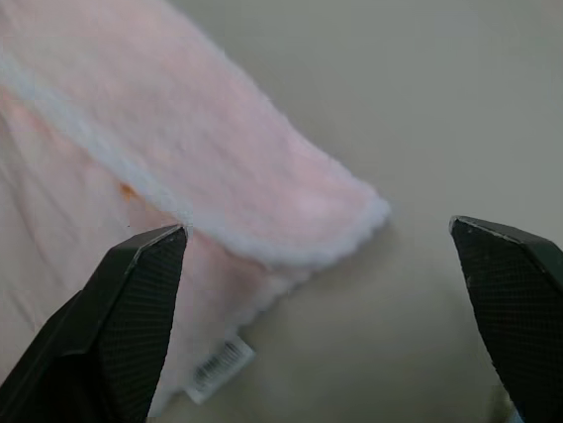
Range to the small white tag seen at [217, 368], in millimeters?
122 mm.
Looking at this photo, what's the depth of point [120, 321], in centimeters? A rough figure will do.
6 cm.
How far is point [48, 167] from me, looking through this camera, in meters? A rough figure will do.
0.13 m.
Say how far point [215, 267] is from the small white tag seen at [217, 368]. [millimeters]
32 mm.
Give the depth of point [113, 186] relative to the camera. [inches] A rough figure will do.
5 in.
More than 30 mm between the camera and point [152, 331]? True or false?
True.
